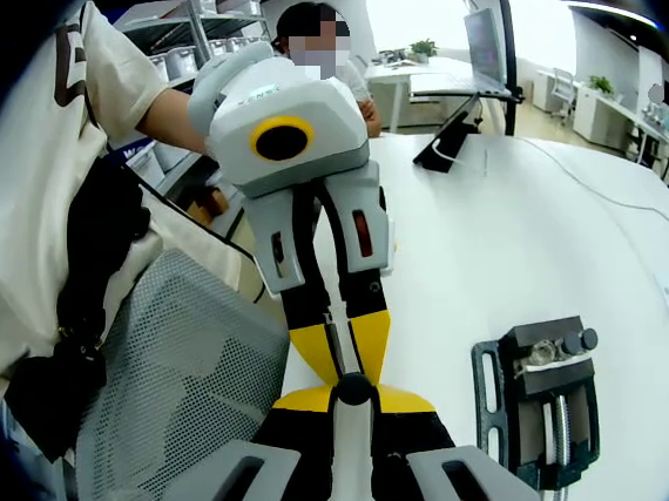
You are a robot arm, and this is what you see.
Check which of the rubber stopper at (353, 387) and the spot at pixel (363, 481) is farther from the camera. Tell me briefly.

The spot at pixel (363, 481), by depth.

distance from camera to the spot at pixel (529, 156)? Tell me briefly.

Depth: 39.2 cm.

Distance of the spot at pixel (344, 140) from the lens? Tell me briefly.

10.3 cm.

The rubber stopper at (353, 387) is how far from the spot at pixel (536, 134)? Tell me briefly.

343.4 cm

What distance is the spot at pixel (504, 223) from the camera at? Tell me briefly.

28.8 cm.

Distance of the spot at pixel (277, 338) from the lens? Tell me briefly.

About 25.5 cm from the camera.

